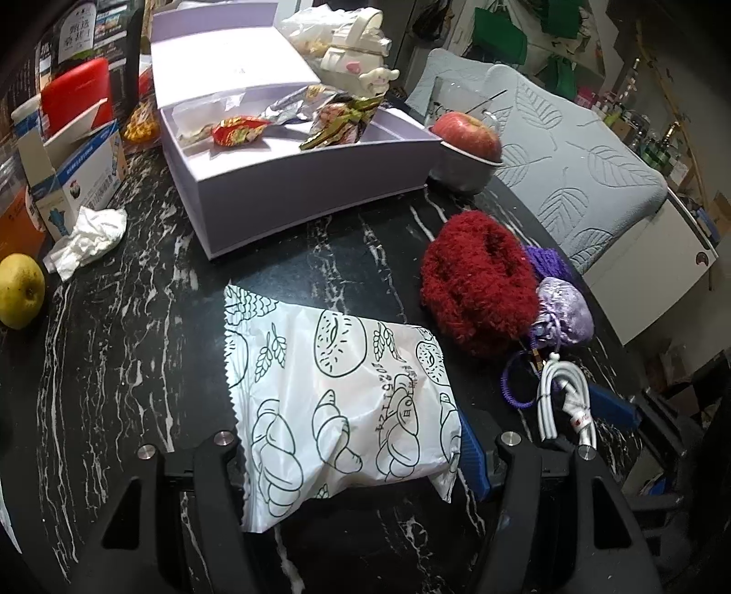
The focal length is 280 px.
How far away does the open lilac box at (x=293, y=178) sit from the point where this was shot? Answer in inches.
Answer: Measured from the camera, the open lilac box at (x=293, y=178) is 6.3 inches away.
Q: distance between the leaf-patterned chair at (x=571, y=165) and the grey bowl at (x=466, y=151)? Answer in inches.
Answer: Going straight from the leaf-patterned chair at (x=571, y=165) to the grey bowl at (x=466, y=151) covers 12.2 inches.
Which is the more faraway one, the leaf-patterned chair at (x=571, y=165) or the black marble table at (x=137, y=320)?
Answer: Measured from the camera, the farther of the leaf-patterned chair at (x=571, y=165) and the black marble table at (x=137, y=320) is the leaf-patterned chair.
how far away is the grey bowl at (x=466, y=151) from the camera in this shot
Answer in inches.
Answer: Seen from the camera, the grey bowl at (x=466, y=151) lies at a depth of 8.9 inches.
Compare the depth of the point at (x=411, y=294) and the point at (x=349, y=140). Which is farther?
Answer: Given the point at (x=411, y=294) and the point at (x=349, y=140), the farther one from the lens is the point at (x=349, y=140).
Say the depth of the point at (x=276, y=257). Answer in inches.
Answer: The camera is separated from the point at (x=276, y=257) by 6.8 inches.
